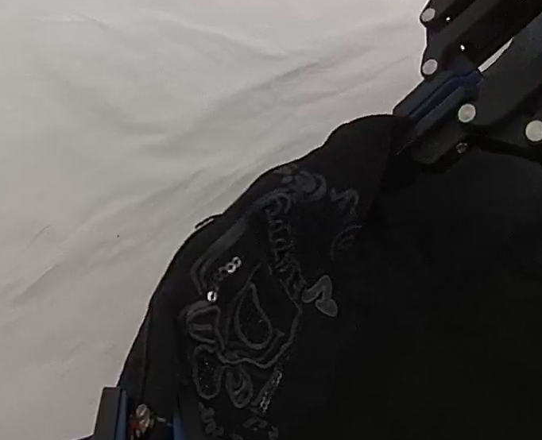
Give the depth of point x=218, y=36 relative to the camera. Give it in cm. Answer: 36.5 cm
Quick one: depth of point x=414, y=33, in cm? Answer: 36.8 cm
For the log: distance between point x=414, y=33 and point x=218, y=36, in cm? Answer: 15.9 cm
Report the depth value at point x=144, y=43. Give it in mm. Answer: 362 mm
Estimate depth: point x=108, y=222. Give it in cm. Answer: 24.9 cm
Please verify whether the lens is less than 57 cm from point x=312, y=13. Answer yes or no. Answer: yes
